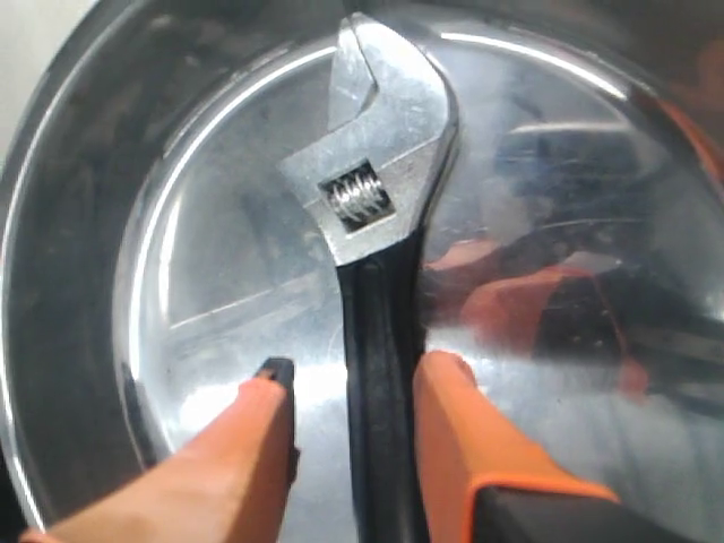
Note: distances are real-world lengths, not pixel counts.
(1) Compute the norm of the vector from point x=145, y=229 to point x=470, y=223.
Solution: 0.107 metres.
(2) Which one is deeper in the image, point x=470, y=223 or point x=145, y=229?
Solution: Point x=145, y=229.
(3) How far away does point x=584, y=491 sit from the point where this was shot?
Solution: 0.071 metres.
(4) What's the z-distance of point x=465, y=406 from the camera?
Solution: 0.094 metres.
